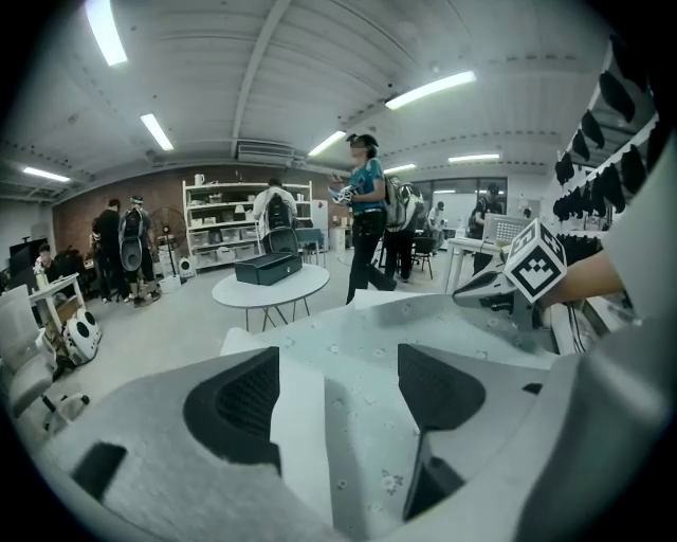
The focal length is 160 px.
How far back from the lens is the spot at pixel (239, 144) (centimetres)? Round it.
Depth: 253 centimetres.

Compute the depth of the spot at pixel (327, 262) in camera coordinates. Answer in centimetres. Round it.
The camera is 367 centimetres from the spot at pixel (327, 262).

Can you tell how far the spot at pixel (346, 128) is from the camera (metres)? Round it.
About 2.49 metres.

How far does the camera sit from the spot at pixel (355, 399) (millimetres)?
191 millimetres from the camera.

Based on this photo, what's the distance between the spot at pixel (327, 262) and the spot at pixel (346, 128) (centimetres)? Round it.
Looks like 284 centimetres.

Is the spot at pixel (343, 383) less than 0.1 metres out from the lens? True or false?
false

